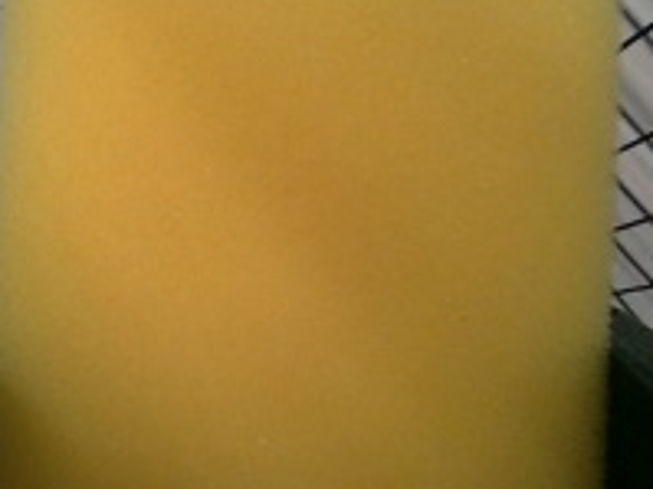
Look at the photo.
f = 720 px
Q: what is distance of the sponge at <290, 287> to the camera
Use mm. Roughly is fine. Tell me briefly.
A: Around 72 mm.
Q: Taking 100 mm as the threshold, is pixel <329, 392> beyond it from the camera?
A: no
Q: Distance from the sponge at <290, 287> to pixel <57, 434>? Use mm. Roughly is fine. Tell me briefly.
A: Around 28 mm.
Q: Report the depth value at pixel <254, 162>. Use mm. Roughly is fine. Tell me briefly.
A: It's 71 mm away.
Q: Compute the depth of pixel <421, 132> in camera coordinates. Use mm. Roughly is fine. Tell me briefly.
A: Approximately 74 mm.
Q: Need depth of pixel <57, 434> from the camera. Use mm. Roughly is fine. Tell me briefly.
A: Around 68 mm.
